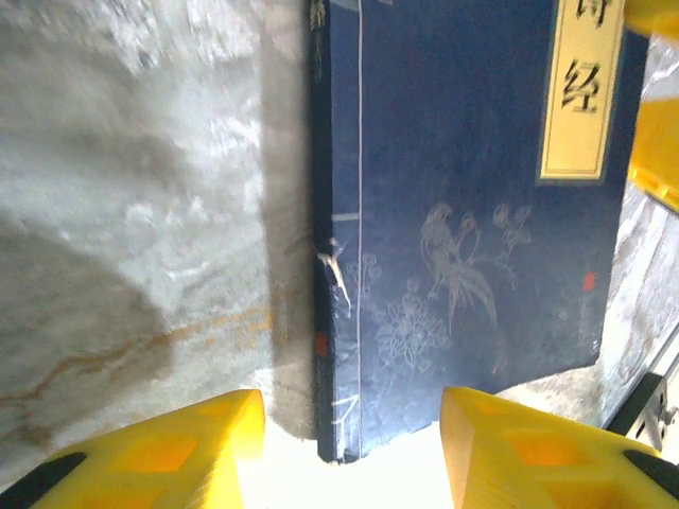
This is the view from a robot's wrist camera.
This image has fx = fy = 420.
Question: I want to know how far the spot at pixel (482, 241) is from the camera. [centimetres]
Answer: Estimated at 13.5 centimetres.

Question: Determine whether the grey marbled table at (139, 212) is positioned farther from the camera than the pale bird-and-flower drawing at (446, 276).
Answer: nope

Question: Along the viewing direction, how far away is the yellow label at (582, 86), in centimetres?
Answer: Depth: 14.3 centimetres.

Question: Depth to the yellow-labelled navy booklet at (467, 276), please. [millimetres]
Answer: Somewhere near 133 millimetres.

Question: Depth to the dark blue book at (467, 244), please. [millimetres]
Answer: Maybe 131 millimetres.

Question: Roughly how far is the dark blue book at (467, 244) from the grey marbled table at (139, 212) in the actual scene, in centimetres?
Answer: Looks like 9.3 centimetres.

